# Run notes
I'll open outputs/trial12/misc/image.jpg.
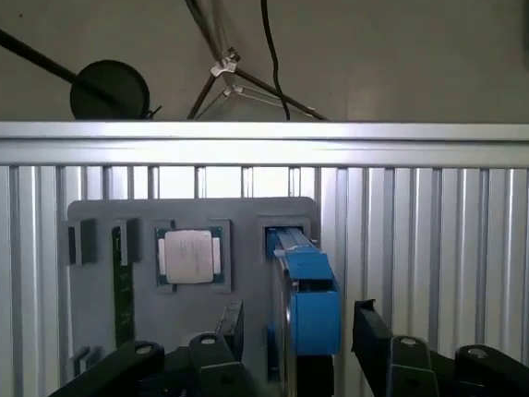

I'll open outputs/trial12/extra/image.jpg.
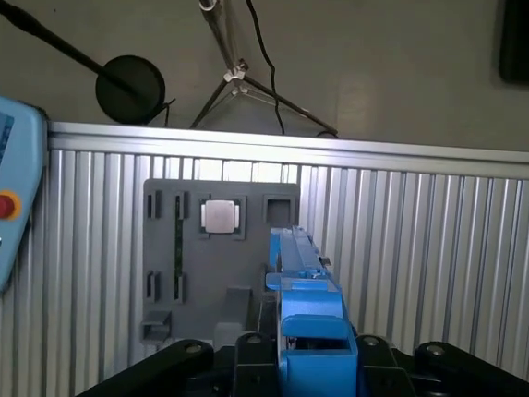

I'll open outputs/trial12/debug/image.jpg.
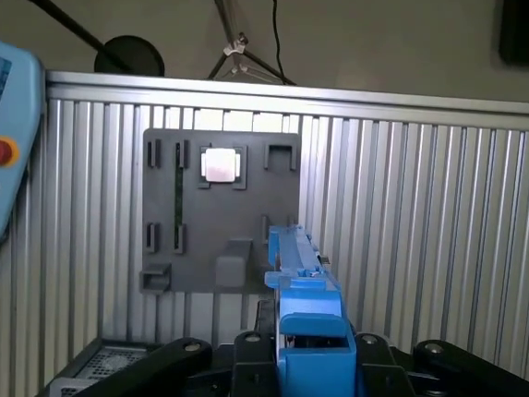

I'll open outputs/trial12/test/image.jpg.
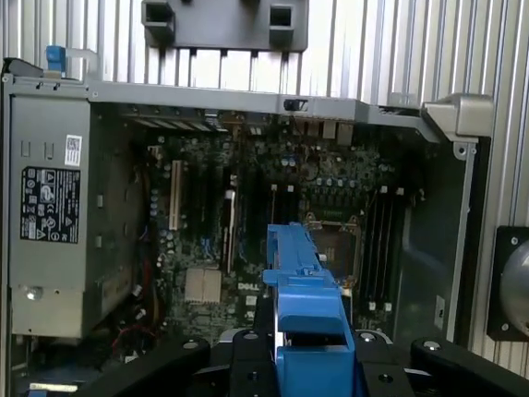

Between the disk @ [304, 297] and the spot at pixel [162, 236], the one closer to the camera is the disk @ [304, 297].
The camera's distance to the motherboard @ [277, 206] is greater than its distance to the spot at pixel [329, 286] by 334 mm.
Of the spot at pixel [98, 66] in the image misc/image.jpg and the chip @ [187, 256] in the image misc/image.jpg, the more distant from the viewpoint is the spot at pixel [98, 66] in the image misc/image.jpg.
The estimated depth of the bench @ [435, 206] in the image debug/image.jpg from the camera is 490 mm.
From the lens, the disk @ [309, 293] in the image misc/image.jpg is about 149 mm away.
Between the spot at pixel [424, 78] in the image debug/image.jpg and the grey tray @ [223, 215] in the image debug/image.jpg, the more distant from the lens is the spot at pixel [424, 78] in the image debug/image.jpg.
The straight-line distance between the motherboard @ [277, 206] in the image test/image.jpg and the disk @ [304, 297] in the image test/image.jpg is 347 mm.
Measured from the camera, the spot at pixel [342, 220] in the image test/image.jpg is 469 mm away.
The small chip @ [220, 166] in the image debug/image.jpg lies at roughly 464 mm from the camera.
